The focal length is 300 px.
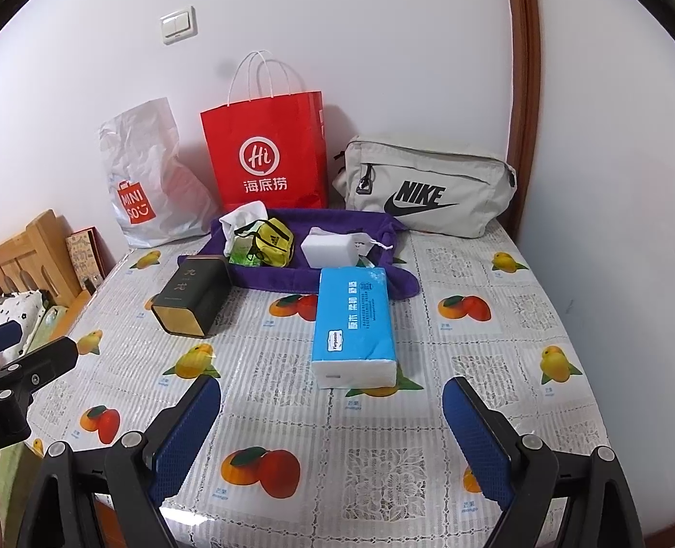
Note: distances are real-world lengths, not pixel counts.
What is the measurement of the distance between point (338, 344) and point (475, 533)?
245 millimetres

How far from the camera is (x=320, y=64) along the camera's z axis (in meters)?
0.542

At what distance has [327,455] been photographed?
255 mm

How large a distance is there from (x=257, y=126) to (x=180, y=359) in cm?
44.0

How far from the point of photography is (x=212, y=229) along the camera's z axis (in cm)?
57.5

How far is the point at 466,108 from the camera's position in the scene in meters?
0.591

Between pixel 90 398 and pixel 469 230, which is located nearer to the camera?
pixel 90 398

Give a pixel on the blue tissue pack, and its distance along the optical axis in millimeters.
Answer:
[355, 324], 320 millimeters

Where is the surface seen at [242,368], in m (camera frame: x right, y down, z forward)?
(-0.121, 0.119, 0.347)

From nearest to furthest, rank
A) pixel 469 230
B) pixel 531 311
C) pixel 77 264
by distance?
pixel 531 311 → pixel 469 230 → pixel 77 264

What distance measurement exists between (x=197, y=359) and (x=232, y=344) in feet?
0.181

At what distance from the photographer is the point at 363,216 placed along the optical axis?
58.5 centimetres

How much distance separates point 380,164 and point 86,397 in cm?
65.7

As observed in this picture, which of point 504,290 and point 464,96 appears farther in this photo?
point 464,96

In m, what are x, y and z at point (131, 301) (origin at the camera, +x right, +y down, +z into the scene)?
(-0.389, 0.045, 0.463)

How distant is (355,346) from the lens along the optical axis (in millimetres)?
298

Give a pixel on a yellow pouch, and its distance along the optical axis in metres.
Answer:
(273, 242), 0.509 metres

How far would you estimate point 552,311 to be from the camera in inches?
15.37

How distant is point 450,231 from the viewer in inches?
22.23
